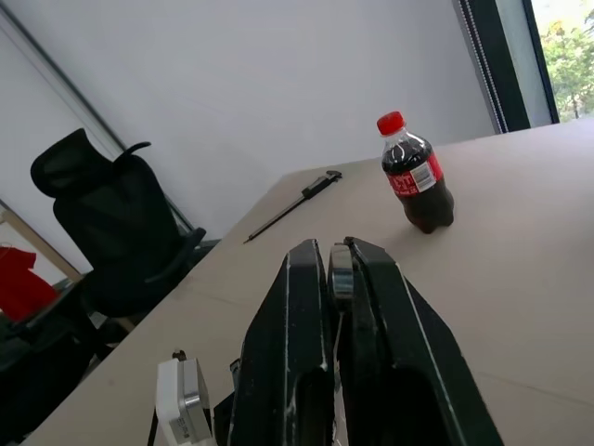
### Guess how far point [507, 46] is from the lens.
about 690 mm

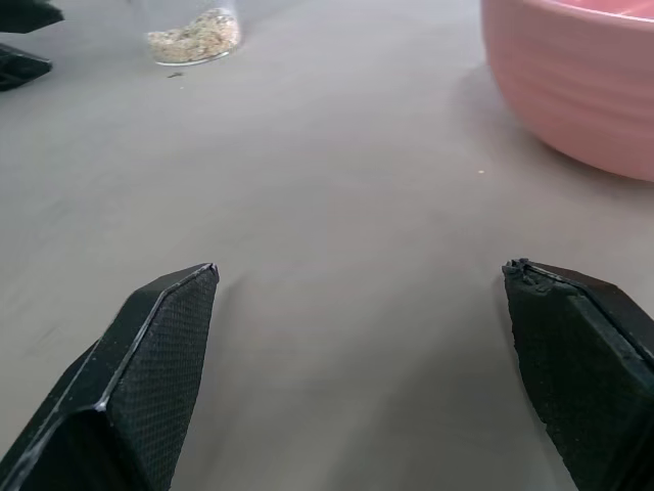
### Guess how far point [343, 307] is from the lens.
about 108 mm

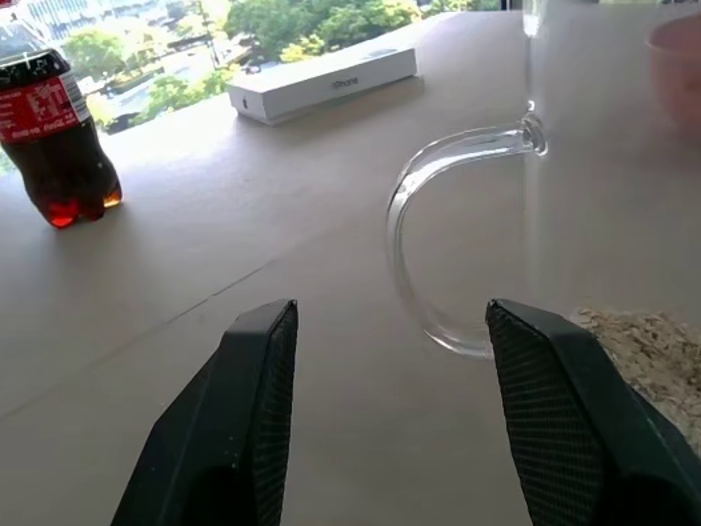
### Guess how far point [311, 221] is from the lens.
about 301 mm

